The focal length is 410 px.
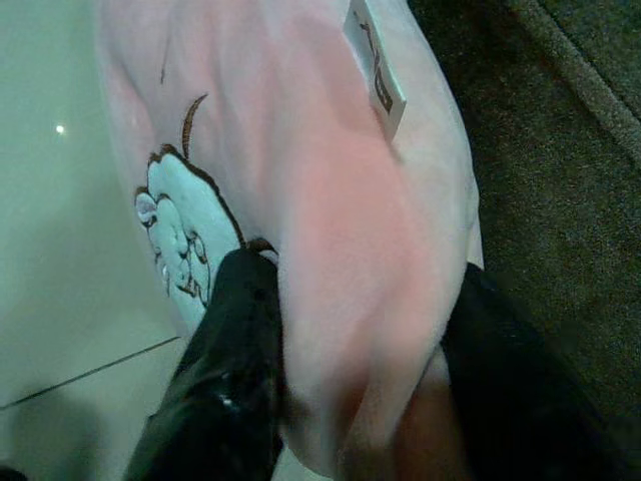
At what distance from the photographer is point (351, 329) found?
2.63 inches

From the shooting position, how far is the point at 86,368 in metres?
0.424

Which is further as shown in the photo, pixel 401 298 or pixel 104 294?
pixel 104 294

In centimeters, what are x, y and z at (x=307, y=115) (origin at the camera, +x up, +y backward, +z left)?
(2.4, -8.1, 0.3)

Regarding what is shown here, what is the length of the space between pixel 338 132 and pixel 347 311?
0.110 feet

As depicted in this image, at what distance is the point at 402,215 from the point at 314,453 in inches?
1.74

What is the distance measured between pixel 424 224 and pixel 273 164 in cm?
3.3

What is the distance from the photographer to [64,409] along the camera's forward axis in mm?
411

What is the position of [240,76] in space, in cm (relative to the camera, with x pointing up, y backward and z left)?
(3.8, -9.5, 1.9)

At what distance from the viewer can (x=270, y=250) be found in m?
0.083

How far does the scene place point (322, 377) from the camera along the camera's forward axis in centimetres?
6.8

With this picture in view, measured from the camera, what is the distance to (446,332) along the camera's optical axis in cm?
6.9

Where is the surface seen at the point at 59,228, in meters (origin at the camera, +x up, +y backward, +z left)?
(0.010, -0.474, 0.308)

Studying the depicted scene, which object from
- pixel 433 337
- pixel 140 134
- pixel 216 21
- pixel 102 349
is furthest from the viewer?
pixel 102 349

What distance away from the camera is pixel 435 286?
0.216 feet

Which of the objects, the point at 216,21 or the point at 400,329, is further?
the point at 216,21

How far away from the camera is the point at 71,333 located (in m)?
0.435

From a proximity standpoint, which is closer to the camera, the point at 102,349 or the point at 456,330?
the point at 456,330

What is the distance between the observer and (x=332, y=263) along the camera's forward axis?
0.069 meters

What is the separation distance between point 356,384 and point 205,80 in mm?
85

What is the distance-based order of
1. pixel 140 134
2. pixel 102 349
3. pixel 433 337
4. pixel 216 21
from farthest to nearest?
pixel 102 349 → pixel 140 134 → pixel 216 21 → pixel 433 337

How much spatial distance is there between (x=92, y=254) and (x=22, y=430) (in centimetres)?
18.5

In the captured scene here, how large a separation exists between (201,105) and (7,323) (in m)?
0.467
